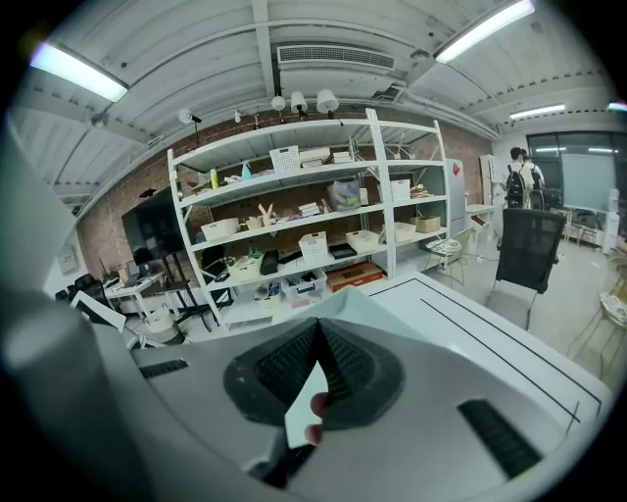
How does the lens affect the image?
The wide fisheye lens bends straight lines and leaves the corners dark.

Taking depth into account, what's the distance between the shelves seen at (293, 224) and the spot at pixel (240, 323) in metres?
Approx. 1.44 m.

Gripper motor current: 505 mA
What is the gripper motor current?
The gripper motor current is 505 mA.

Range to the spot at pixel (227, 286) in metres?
Approx. 1.33 m.

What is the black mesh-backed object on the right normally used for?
It is a chair, normally used for sitting on.

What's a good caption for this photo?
A fisheye view from a gripper shows a workspace with white storage shelves against a brick wall.

